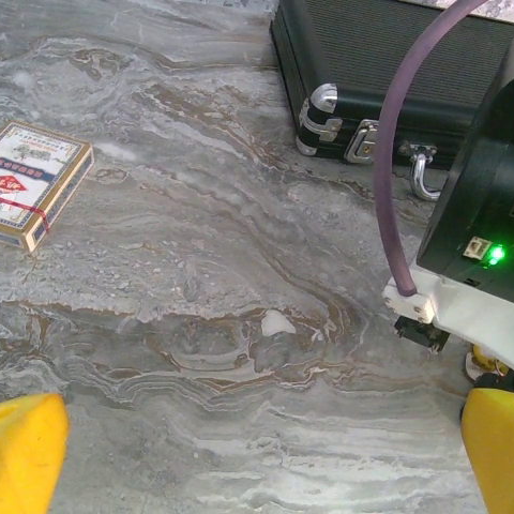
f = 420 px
**Question:** Is the metal handle farther from the left or right edge of the photo?
A) right
B) left
**Answer:** B

**Question:** Which way should I slide the picture under the crop box to centre the metal handle, right or left?
A) right
B) left
**Answer:** B

**Question:** Could the gripper sweep through the whole left half of the photo and hit the part of the case at (x=341, y=48)?
A) yes
B) no
**Answer:** B

**Question:** Suppose the image is mirrored across its vertical midline. Is the case at (x=341, y=48) then left or right of centre?
A) left
B) right
**Answer:** A

